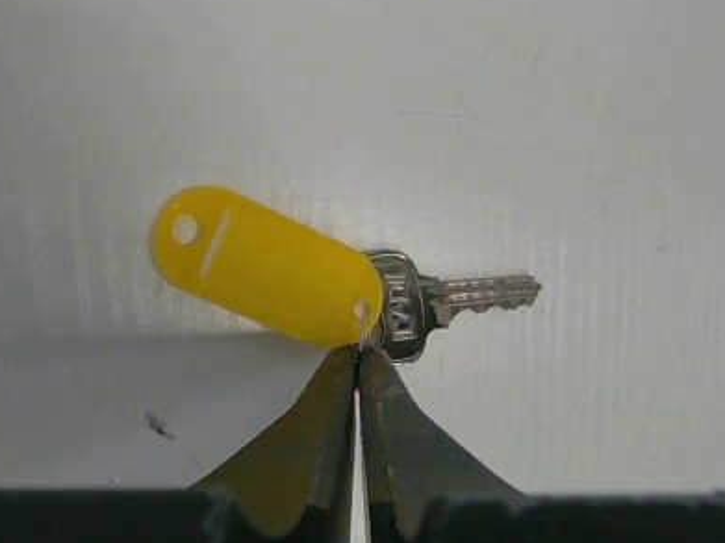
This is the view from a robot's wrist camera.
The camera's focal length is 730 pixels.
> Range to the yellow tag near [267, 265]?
14.8 centimetres.
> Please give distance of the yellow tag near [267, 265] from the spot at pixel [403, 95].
5.0 centimetres.
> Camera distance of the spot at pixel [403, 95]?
16.4 centimetres.
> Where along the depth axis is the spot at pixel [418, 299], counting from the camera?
16.6 centimetres.
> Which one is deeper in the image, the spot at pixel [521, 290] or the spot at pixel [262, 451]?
The spot at pixel [521, 290].
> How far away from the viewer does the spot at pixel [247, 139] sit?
15.1 centimetres.
